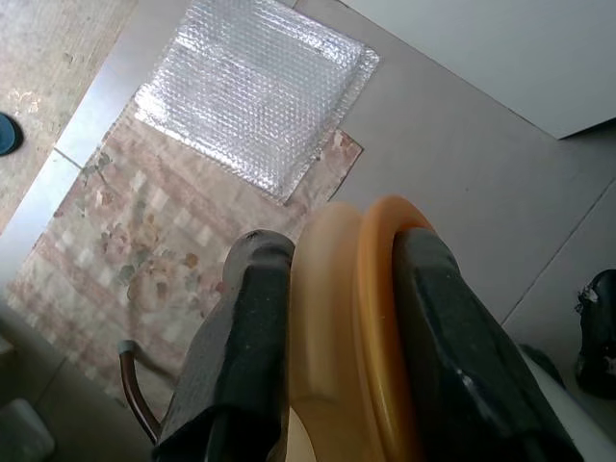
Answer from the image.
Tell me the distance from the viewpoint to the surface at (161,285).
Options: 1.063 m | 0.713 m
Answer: 0.713 m
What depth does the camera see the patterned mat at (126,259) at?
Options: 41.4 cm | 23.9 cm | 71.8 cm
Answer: 71.8 cm
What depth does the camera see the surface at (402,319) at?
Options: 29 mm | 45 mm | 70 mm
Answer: 70 mm
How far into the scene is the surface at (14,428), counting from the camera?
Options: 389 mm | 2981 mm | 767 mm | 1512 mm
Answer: 767 mm
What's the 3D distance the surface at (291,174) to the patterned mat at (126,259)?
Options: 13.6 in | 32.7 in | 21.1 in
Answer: 13.6 in
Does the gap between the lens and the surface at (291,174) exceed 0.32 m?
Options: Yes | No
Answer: Yes
